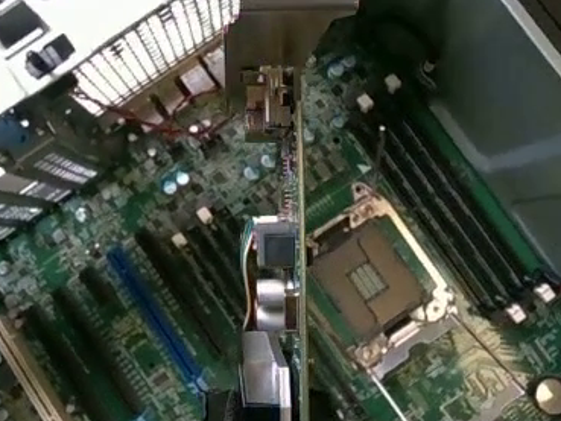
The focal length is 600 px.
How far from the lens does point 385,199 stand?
368 mm

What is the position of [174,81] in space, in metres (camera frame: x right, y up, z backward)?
(-0.064, 0.077, -0.350)

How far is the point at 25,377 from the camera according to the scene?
34.1 cm

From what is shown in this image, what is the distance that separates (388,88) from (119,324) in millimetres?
214

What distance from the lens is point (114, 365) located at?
0.36 m

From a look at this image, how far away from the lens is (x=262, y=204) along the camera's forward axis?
362 mm

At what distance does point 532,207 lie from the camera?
33.8 cm

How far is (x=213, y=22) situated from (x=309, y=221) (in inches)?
5.18

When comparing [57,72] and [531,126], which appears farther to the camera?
[531,126]

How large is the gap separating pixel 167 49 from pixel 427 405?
9.87 inches

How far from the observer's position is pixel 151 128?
0.35 m

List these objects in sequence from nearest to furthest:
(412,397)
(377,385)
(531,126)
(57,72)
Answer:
(57,72) < (531,126) < (377,385) < (412,397)

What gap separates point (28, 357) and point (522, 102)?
0.30m

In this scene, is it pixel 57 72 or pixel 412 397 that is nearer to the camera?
pixel 57 72

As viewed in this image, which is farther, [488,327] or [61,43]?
[488,327]

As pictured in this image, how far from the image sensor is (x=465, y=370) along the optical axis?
365mm

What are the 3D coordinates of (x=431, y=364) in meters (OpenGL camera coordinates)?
(0.087, -0.090, -0.365)

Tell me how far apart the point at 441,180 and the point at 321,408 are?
26.5cm

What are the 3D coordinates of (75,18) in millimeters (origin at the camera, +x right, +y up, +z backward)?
(-77, 72, -215)

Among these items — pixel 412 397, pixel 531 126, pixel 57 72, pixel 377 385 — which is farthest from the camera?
pixel 412 397

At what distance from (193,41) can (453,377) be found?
244mm

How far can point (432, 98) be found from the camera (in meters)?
0.36

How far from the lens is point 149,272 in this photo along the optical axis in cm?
36.0
